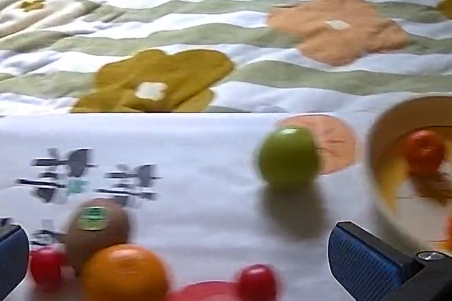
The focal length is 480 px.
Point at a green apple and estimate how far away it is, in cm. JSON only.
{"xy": [287, 154], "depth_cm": 37.1}
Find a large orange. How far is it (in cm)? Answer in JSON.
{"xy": [123, 279], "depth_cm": 29.1}
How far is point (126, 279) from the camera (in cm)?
29.1
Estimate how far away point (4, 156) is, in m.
0.458
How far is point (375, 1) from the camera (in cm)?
101.1
